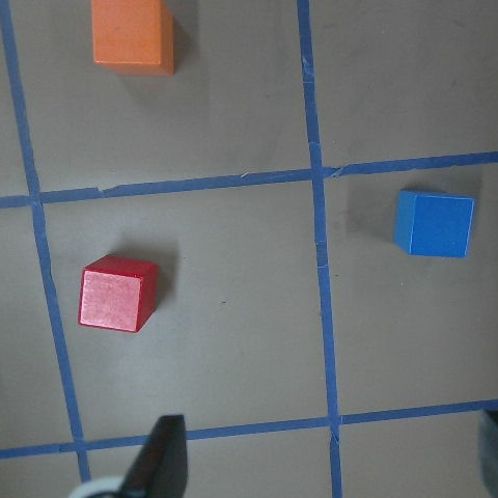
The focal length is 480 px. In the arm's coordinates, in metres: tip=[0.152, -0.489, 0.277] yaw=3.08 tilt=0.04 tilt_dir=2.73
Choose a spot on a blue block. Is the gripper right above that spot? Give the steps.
Blue block: at (433, 222)
Where the gripper would land: (295, 274)
Error right in the image ≈ 0.109 m
Error up in the image ≈ 0.048 m
Image right, in the arm's axes = (cos(yaw), sin(yaw)) = (cos(3.08), sin(3.08)) = (-0.998, 0.062)
Image up, in the arm's axes = (-sin(yaw), cos(yaw)) = (-0.062, -0.998)
Move = error right × image right + error up × image up = 0.109 × (-0.998, 0.062) + 0.048 × (-0.062, -0.998) = (-0.112, -0.041) m
Target = tip + move = (0.152, -0.489) + (-0.112, -0.041) = (0.040, -0.530) m
Distance to move = √((-0.112)² + (-0.041)²) = 0.119 m
Lined up (within 0.02 m)? 0.119 ≥ 0.02, so no
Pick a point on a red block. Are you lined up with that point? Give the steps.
Red block: at (117, 296)
Where the gripper would land: (295, 274)
Error right in the image ≈ -0.143 m
Error up in the image ≈ -0.005 m
Image right, in the arm's axes = (cos(yaw), sin(yaw)) = (cos(3.08), sin(3.08)) = (-0.998, 0.062)
Image up, in the arm's axes = (-sin(yaw), cos(yaw)) = (-0.062, -0.998)
Move = error right × image right + error up × image up = -0.143 × (-0.998, 0.062) + (-0.005) × (-0.062, -0.998) = (0.143, -0.004) m
Target = tip + move = (0.152, -0.489) + (0.143, -0.004) = (0.295, -0.493) m
Distance to move = √(0.143² + (-0.004)²) = 0.143 m
Lined up (within 0.02 m)? 0.143 ≥ 0.02, so no
